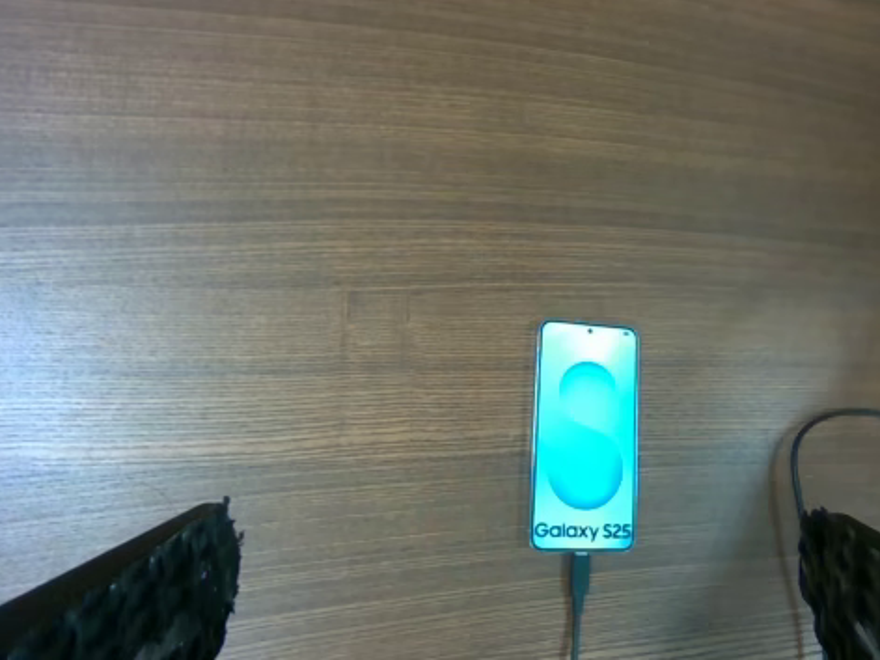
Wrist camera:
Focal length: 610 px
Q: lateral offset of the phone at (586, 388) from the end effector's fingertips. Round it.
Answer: Looks like 4 cm to the right.
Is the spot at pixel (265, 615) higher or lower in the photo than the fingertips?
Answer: The spot at pixel (265, 615) is lower in the photo.
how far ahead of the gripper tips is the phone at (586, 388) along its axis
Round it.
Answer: Roughly 27 cm.
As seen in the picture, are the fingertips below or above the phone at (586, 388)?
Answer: The fingertips appear below the phone at (586, 388) in the picture.
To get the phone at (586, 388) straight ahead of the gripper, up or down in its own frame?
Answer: Shift down.
